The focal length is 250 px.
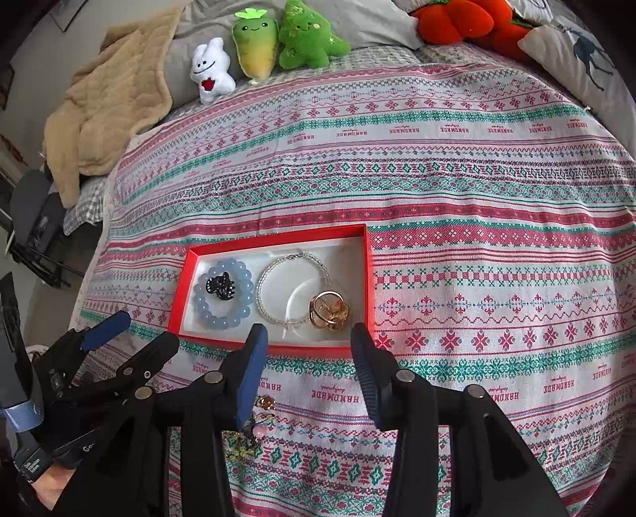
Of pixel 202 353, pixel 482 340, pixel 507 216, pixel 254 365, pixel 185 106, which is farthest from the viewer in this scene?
pixel 185 106

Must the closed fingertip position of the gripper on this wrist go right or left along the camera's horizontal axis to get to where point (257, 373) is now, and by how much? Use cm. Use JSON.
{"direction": "left", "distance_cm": 2.3}

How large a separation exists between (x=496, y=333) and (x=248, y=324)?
0.693 feet

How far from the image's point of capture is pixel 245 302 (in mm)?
201

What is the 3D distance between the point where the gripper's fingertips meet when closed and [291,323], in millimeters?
60

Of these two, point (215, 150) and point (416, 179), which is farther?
point (215, 150)

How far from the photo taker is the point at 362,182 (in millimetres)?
251

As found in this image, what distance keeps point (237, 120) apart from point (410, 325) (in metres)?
0.420

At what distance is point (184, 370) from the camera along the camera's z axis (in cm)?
23.5

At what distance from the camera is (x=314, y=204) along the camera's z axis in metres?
0.258

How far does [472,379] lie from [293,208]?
245 mm

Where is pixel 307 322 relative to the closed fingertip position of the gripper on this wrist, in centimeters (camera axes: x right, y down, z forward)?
(-0.4, 0.5, 5.6)

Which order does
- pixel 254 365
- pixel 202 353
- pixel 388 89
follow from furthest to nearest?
1. pixel 388 89
2. pixel 202 353
3. pixel 254 365

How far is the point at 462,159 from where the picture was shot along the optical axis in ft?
0.759

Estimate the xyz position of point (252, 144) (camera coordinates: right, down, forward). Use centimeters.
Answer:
(-9.4, -20.0, 34.9)

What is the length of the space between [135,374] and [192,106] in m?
0.753

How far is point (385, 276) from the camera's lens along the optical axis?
0.215 metres

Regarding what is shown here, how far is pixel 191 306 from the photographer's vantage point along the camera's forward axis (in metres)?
0.220

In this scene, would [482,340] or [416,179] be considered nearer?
[482,340]

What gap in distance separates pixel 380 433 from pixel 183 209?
36.6cm

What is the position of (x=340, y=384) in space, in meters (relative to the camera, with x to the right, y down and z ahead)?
(0.024, 0.093, 0.181)

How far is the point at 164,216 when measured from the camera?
1.118ft

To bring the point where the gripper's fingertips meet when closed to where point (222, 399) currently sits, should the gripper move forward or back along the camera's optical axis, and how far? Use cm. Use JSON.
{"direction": "back", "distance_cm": 6.3}

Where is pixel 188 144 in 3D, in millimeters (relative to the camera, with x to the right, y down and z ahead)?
(-247, -250, 401)

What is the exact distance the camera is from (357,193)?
0.245 meters

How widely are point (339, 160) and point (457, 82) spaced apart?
0.812ft

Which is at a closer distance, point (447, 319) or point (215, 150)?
point (447, 319)
